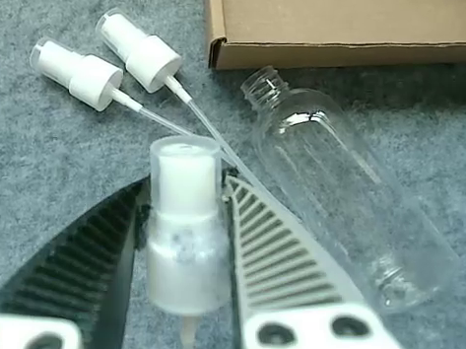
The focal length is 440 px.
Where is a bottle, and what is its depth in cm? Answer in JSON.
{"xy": [346, 196], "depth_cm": 21.3}
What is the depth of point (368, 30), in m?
0.221
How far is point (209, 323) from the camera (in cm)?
20.8
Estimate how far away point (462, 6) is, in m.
0.221
